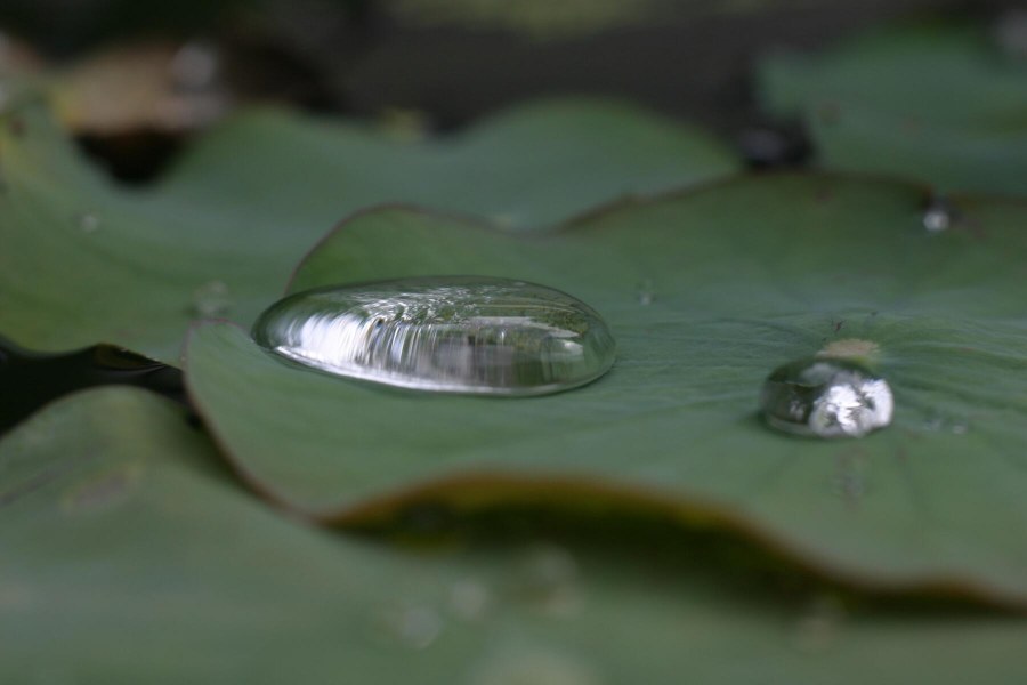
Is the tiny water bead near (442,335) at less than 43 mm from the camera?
no
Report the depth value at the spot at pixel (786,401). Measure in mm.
It's 99 mm away.
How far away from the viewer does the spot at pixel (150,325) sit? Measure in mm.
Roughly 123 mm from the viewpoint.
